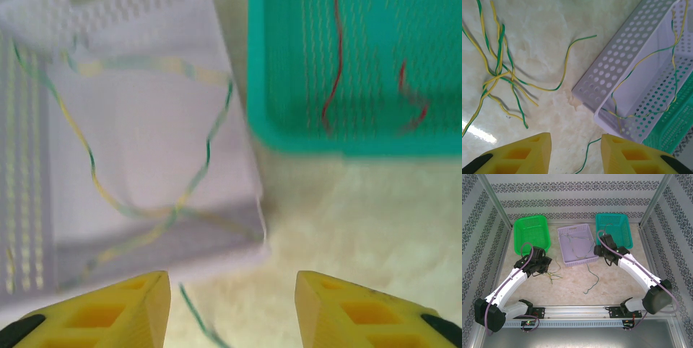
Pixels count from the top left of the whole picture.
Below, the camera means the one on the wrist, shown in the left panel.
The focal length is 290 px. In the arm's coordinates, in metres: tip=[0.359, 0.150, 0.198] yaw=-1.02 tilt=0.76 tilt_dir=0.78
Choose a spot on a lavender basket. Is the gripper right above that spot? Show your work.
Lavender basket: at (144, 250)
Spot straight below the gripper: (273, 268)
Offset right in the picture ≈ -0.132 m
Offset up in the picture ≈ 0.018 m
Picture right, in the arm's axes = (cos(yaw), sin(yaw)) = (cos(-1.02), sin(-1.02)) = (0.523, -0.852)
Picture up, in the arm's axes = (-sin(yaw), cos(yaw)) = (0.852, 0.523)
Move = offset right · picture right + offset up · picture up = -0.132 · (0.523, -0.852) + 0.018 · (0.852, 0.523) = (-0.054, 0.122) m
New position = tip + move = (0.359, 0.150) + (-0.054, 0.122) = (0.305, 0.272) m
Length of the move = √((-0.054)² + 0.122²) = 0.133 m
Lined up (within 0.02 m)? 0.133 ≥ 0.02, so no
